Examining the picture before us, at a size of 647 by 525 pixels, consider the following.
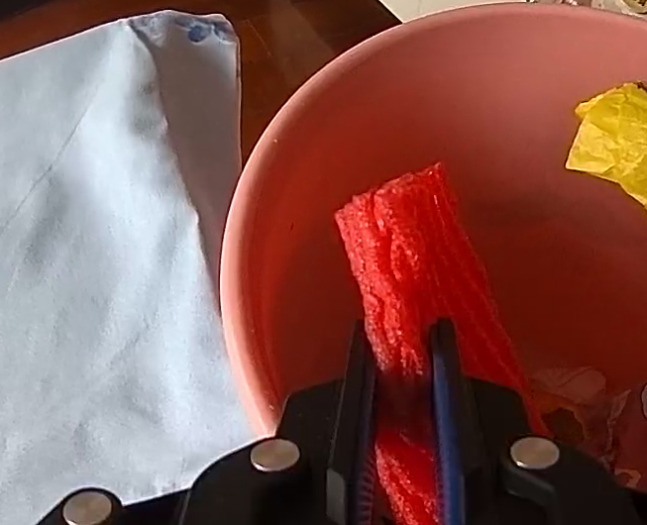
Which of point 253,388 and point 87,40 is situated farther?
point 87,40

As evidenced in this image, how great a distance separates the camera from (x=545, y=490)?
0.239 ft

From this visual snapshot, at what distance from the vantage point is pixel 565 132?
0.247 m

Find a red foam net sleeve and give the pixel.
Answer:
[410,267]

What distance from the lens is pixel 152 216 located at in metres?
0.198

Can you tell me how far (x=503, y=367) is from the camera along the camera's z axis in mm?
132

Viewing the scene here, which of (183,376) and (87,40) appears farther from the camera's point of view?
(87,40)

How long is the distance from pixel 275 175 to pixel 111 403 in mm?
83

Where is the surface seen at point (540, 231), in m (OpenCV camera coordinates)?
(0.107, -0.014, 0.290)

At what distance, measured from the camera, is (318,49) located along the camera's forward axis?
1027mm

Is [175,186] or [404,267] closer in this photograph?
[404,267]

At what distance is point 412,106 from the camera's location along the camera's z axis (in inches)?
8.57

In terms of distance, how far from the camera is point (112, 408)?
171mm

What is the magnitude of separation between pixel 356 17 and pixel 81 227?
0.981m

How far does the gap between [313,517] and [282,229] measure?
0.359 ft

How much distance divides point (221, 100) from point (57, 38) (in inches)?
40.33

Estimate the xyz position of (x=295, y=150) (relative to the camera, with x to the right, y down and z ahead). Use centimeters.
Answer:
(-0.9, -3.3, 18.1)

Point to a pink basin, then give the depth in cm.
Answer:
[509, 40], 21.3 cm

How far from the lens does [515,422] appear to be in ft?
0.304
